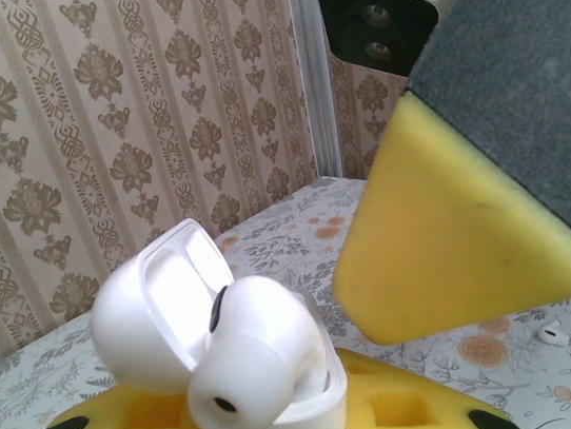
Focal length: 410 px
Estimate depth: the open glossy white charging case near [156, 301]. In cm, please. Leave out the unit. 6.1
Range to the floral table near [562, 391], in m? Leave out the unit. 0.319
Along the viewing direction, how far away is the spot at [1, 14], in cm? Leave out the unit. 44.8
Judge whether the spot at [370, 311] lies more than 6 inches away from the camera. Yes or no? No.
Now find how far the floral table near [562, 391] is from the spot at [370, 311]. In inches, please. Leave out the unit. 13.4
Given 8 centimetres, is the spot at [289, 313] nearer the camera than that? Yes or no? Yes.
